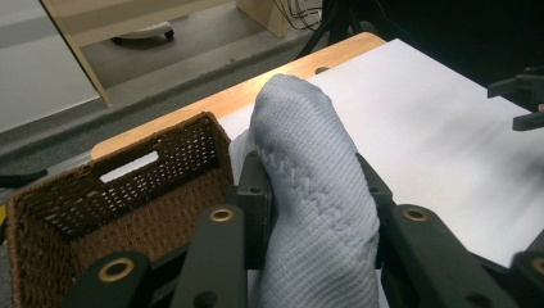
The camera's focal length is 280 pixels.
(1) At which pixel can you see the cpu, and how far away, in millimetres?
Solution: I'd need a view that shows the cpu, and this one doesn't.
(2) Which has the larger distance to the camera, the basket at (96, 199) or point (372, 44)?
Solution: When the basket at (96, 199) and point (372, 44) are compared by camera distance, the farther is point (372, 44).
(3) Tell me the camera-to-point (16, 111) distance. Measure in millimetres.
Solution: Measured from the camera, point (16, 111) is 1228 millimetres away.
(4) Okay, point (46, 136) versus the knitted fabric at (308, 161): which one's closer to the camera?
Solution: Looking at point (46, 136) and the knitted fabric at (308, 161), the camera sits closer to the knitted fabric at (308, 161).
